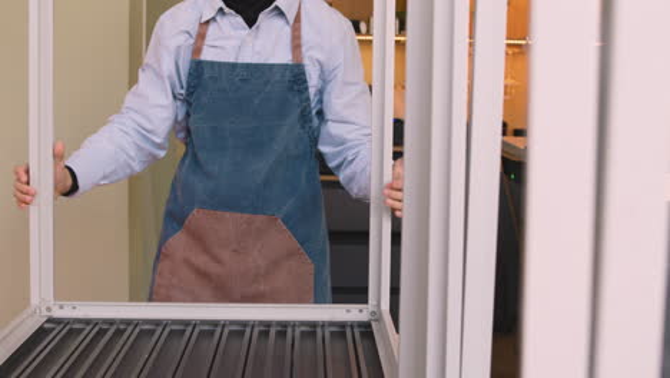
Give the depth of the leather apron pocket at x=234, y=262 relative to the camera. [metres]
2.886
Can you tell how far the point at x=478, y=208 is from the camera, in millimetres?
1345
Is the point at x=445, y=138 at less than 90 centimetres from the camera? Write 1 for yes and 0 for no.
0
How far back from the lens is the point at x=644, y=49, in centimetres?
110.9
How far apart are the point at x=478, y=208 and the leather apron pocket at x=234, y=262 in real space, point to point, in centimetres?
159.5
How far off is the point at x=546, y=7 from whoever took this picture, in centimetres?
113.8
